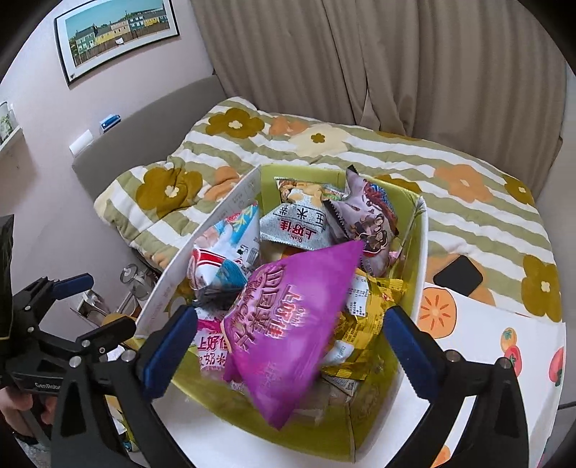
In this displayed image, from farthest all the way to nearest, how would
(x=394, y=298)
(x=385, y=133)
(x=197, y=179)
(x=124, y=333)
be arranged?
(x=385, y=133) > (x=197, y=179) > (x=394, y=298) > (x=124, y=333)

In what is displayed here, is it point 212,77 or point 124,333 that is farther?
point 212,77

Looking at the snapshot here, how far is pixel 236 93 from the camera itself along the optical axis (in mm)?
1259

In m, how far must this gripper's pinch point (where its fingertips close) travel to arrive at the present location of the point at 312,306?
0.019

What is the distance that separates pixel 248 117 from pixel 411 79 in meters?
0.925

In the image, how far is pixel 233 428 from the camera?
0.691 feet

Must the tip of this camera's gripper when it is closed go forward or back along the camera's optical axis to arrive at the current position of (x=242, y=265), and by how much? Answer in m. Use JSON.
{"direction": "forward", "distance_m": 0.089}

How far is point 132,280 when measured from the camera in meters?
0.947

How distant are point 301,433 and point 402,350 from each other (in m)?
0.129

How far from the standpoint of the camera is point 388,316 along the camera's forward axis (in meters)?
0.104

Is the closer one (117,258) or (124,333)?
(124,333)

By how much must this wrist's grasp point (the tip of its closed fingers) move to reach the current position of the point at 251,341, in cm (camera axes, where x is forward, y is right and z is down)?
(0.6, -2.5, 2.7)

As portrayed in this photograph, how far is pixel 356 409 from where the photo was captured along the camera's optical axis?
17.3 cm

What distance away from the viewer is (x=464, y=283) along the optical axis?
46.0 cm

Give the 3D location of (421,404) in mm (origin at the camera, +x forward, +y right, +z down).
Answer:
(189, 172, 205)

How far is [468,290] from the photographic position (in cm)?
44.6

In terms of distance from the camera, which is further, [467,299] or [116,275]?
[116,275]

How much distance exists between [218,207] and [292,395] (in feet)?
0.789

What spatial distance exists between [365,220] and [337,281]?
9.6 cm

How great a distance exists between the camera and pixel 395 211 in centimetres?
28.3

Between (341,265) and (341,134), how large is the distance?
986mm

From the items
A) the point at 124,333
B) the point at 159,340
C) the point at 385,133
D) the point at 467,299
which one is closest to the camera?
the point at 159,340

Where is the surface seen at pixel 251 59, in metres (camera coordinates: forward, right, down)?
(1.023, -0.238, -1.190)

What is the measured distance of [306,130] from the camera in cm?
101.7

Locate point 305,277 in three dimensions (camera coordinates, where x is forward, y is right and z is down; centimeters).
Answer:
(15.7, 1.2, 2.3)

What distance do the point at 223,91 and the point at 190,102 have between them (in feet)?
0.992

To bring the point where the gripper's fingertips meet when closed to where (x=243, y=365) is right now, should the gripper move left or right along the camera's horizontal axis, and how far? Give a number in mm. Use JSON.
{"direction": "left", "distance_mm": 30}
